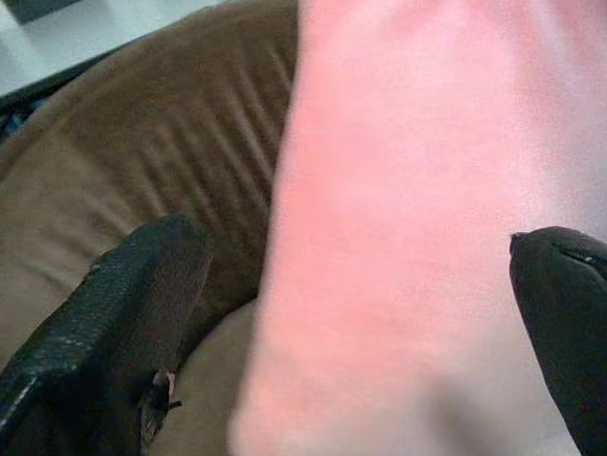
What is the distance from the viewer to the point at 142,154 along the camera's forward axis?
24.50 inches

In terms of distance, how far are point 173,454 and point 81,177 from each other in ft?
1.141

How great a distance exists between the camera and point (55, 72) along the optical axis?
73.6 centimetres

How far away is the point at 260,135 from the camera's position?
640 millimetres

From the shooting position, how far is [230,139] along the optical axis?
63.8 cm

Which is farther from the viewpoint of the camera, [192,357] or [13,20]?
[13,20]

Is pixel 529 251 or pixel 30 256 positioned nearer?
pixel 529 251

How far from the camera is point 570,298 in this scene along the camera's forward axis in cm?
7.9

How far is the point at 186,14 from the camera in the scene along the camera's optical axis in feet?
2.384

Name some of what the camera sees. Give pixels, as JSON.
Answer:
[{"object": "pillow", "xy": [439, 158]}]

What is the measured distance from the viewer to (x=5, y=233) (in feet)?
1.794

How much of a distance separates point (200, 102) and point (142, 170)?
11.6 centimetres

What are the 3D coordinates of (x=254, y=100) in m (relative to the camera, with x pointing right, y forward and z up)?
(-0.064, 0.632, 0.167)

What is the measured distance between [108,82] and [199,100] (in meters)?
0.122

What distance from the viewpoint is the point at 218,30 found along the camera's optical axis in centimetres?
63.6

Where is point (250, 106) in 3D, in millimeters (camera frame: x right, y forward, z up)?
(-69, 633, 160)

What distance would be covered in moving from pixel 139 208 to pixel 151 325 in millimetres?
582

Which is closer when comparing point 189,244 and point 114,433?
point 114,433
